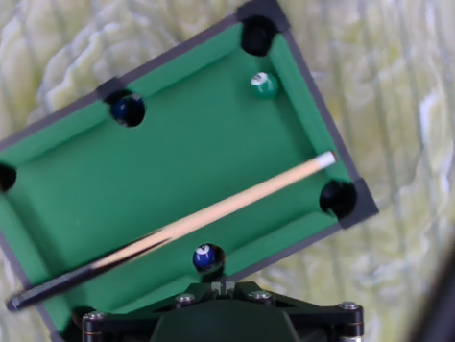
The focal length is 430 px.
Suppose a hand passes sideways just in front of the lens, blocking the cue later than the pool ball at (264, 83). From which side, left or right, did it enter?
right
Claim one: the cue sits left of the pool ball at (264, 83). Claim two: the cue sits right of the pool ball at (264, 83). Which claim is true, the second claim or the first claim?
the first claim
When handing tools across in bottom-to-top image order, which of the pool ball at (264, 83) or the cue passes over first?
the cue
